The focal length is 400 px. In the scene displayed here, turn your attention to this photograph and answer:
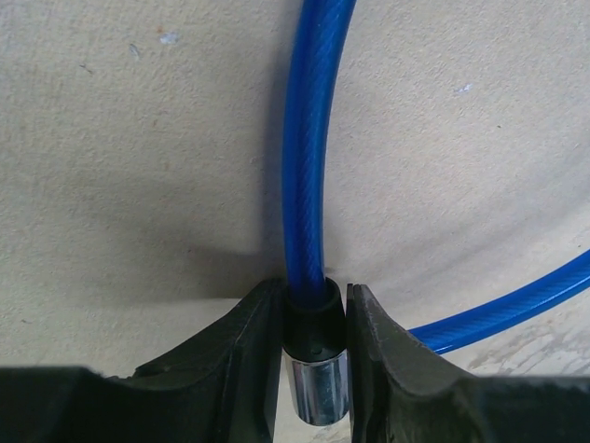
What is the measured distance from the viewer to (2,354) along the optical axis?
0.132 meters

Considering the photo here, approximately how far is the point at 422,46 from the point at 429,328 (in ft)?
0.335

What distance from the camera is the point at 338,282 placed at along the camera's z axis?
0.162 metres

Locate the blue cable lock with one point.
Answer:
(304, 165)

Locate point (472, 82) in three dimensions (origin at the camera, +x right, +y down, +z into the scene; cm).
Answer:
(5.9, -4.6, 12.7)

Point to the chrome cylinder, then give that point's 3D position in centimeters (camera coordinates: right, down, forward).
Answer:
(318, 394), at (0.9, 6.4, 14.7)

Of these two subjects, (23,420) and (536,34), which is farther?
(536,34)

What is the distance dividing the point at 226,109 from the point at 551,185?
0.149 m

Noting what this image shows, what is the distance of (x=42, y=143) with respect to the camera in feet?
0.332

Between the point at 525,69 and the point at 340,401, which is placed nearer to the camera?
the point at 525,69

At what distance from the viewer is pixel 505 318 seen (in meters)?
0.148

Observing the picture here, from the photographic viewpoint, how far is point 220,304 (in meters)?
0.148

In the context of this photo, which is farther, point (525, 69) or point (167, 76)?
point (525, 69)

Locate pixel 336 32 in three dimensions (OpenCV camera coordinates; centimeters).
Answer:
(1.0, -4.6, 9.7)

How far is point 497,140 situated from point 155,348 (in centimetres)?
14.9

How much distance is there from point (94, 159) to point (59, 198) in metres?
0.014

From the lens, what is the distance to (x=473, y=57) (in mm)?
122

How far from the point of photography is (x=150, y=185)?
11.5cm

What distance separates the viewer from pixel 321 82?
0.101 m
